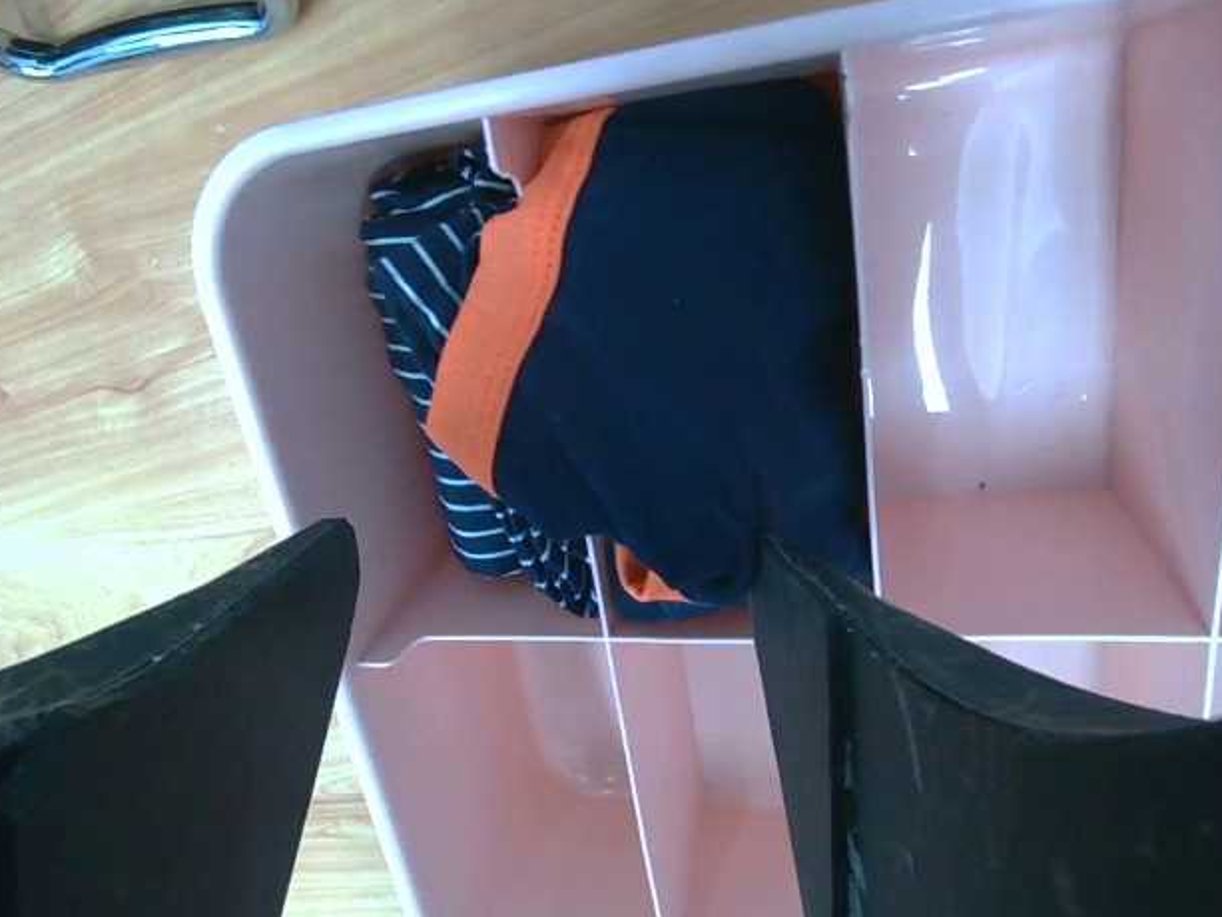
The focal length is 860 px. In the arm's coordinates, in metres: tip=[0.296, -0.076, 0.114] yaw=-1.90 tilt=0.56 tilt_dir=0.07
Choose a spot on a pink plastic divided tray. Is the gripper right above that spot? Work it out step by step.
Pink plastic divided tray: pixel (1141, 134)
Where the gripper would land: (561, 520)
Offset right in the image ≈ 0.107 m
Offset up in the image ≈ 0.065 m
Image right, in the arm's axes = (cos(yaw), sin(yaw)) = (cos(-1.90), sin(-1.90)) = (-0.323, -0.946)
Image up, in the arm's axes = (-sin(yaw), cos(yaw)) = (0.946, -0.323)
Move = offset right × image right + offset up × image up = 0.107 × (-0.323, -0.946) + 0.065 × (0.946, -0.323) = (0.027, -0.122) m
New position = tip + move = (0.296, -0.076) + (0.027, -0.122) = (0.323, -0.198) m
Distance to move = √(0.027² + (-0.122)²) = 0.125 m
Lined up (within 0.02 m)? 0.125 ≥ 0.02, so no
